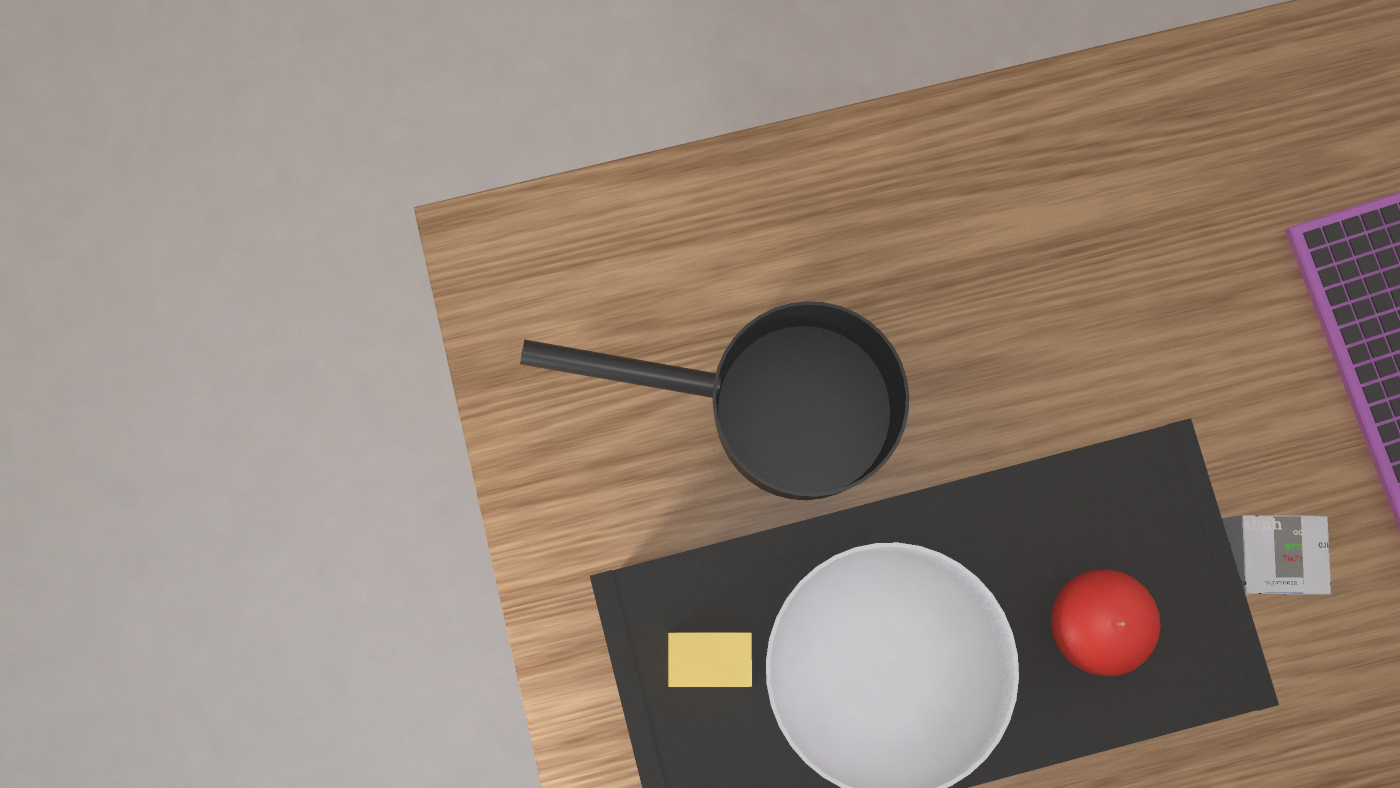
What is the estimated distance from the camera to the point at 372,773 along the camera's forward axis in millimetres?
1931

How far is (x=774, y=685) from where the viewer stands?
104.6 cm

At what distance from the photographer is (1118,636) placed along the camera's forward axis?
1023 millimetres

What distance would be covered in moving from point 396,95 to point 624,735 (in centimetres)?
108.8

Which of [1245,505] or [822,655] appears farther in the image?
[1245,505]

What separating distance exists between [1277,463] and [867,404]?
38.1cm

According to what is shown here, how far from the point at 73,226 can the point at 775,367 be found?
1168 millimetres

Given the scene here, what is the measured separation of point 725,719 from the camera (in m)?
1.085

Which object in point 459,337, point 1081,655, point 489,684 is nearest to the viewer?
point 1081,655

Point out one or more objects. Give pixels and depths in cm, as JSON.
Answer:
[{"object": "pot", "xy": [783, 396], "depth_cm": 136.0}, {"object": "block", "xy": [709, 659], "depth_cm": 107.1}]

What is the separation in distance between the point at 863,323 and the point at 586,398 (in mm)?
269

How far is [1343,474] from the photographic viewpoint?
1.351 meters

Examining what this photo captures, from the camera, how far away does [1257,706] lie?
1083 millimetres

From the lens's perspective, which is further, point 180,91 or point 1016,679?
point 180,91

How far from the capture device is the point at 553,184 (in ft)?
4.568

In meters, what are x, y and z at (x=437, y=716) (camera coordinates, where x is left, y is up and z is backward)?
(0.346, -0.426, -1.940)

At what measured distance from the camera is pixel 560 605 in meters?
1.340

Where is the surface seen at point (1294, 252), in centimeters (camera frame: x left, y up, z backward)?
(-55.6, 13.2, -137.4)
